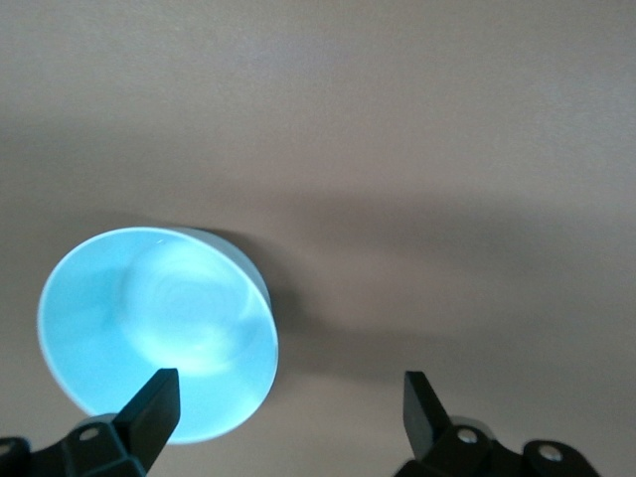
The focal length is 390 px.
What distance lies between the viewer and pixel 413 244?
0.705ft

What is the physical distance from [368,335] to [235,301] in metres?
0.082

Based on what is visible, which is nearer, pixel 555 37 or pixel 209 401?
pixel 555 37

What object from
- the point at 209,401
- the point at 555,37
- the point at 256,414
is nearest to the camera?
the point at 555,37

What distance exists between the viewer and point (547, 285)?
218 mm

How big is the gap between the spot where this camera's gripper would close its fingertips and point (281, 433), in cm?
11.3

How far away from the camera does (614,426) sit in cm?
24.1

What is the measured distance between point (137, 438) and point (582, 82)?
0.244 metres

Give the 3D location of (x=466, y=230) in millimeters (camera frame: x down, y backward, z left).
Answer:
(-6, -212, -80)

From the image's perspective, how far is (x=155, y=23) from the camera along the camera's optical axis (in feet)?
0.622

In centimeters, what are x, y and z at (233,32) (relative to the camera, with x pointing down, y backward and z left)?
(-10.3, -18.9, 4.3)

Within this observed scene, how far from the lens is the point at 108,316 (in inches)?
8.83

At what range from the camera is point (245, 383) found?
0.216 m

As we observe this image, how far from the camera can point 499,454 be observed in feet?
0.337

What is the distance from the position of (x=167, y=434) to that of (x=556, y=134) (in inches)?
8.86

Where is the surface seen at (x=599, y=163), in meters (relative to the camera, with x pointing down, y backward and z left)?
(-0.040, -0.199, -0.146)

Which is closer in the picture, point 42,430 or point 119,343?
point 119,343

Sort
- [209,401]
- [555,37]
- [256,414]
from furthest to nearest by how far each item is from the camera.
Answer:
1. [256,414]
2. [209,401]
3. [555,37]

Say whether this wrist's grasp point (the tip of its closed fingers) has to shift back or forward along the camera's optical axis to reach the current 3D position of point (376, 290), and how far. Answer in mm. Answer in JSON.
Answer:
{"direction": "forward", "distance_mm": 59}

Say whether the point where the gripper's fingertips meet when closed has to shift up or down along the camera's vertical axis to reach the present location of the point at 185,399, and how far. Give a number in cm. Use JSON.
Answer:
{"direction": "down", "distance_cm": 3.6}

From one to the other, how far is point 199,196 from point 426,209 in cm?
12.5

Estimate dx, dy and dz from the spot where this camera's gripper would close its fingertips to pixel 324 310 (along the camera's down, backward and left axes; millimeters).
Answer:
(-18, -64, -13)

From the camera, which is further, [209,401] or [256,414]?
[256,414]

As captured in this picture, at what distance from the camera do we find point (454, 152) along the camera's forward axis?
201mm

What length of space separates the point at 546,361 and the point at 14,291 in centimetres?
32.7

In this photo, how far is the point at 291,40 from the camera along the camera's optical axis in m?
0.189

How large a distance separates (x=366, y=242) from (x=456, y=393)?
11.4 cm
